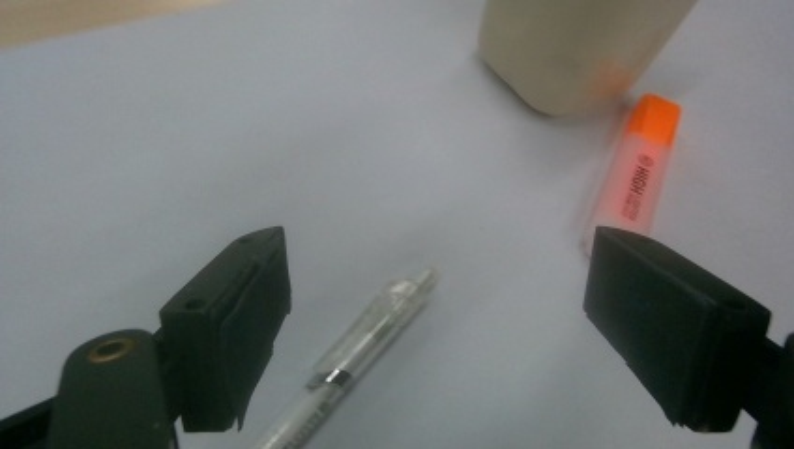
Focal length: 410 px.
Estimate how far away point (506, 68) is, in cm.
22.6
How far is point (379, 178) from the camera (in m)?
0.20
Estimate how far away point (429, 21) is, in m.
0.27
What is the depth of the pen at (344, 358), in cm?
15.8
